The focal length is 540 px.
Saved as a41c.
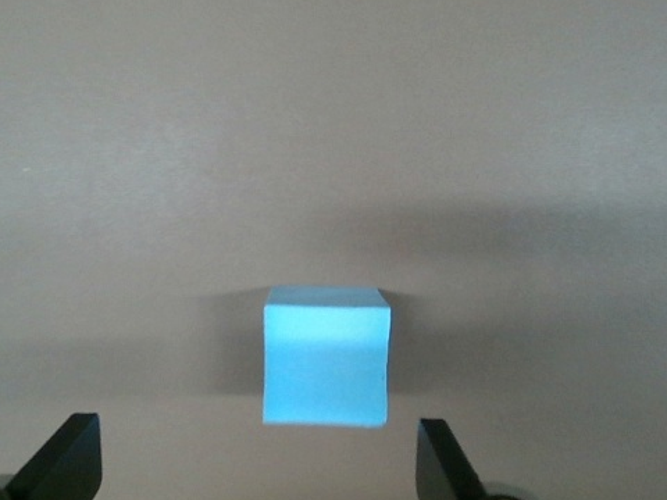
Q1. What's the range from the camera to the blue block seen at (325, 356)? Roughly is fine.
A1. It's about 25 centimetres away.

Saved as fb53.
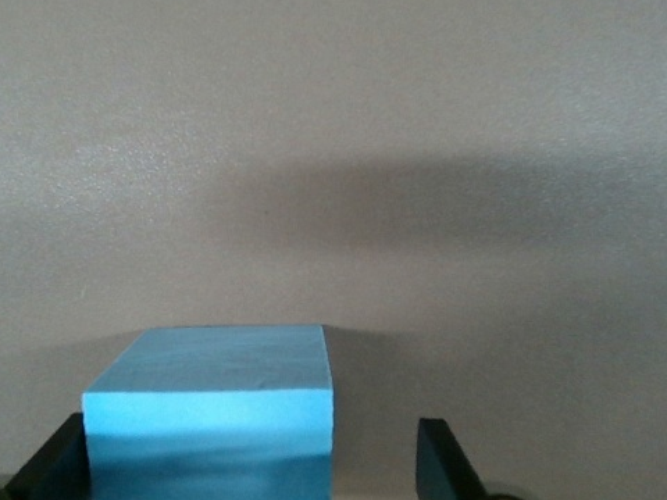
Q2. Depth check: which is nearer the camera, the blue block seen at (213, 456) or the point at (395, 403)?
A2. The blue block seen at (213, 456), it seems.

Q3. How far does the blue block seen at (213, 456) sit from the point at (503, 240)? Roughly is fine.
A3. Roughly 11 centimetres.

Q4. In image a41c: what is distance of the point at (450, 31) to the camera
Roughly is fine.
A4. Looks like 30 centimetres.

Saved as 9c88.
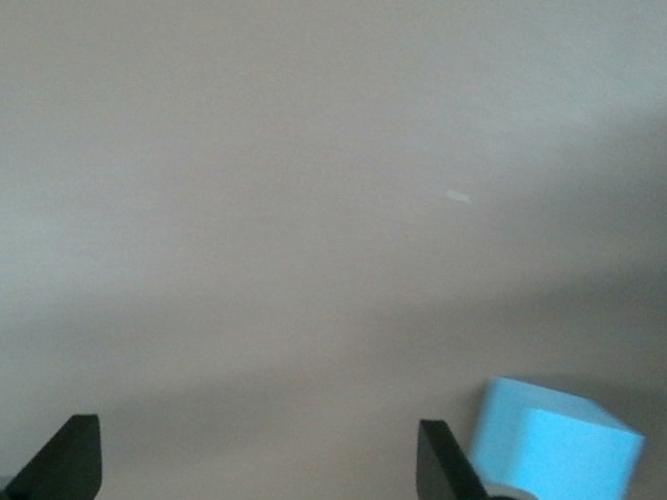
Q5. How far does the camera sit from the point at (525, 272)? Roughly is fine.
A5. Maybe 35 centimetres.

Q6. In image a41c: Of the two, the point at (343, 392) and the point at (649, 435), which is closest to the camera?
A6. The point at (343, 392) is nearer the lens.

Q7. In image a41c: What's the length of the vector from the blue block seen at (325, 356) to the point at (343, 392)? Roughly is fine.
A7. Looks like 2 centimetres.

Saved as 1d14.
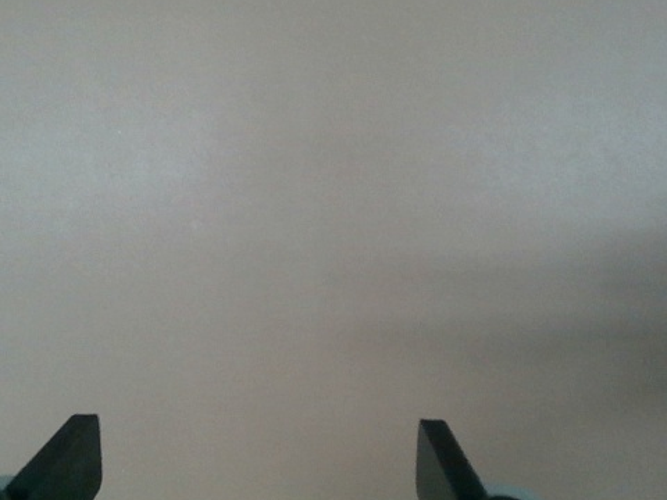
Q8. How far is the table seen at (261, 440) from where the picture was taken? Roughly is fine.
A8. Somewhere near 64 centimetres.

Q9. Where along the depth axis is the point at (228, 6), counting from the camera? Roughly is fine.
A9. The point at (228, 6) sits about 61 centimetres away.

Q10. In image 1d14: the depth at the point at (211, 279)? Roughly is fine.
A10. About 62 centimetres from the camera.

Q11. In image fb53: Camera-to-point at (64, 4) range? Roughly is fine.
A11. Looks like 16 centimetres.

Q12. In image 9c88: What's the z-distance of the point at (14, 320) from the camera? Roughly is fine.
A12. Estimated at 35 centimetres.

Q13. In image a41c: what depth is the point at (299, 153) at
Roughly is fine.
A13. Roughly 30 centimetres.

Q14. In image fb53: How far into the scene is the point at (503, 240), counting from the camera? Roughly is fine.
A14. Its depth is about 18 centimetres.

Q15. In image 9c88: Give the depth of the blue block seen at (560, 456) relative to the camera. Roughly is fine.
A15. The depth is 30 centimetres.

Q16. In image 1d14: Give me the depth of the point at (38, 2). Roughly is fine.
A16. The camera is 59 centimetres from the point at (38, 2).

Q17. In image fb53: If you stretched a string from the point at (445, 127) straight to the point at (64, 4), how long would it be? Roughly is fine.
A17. Roughly 13 centimetres in a straight line.

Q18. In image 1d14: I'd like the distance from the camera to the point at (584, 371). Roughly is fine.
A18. I'd estimate 67 centimetres.

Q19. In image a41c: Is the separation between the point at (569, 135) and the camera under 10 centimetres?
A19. no

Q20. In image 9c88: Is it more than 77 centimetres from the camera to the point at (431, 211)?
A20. no

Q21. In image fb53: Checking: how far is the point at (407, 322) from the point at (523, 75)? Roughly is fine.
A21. Best guess: 9 centimetres.

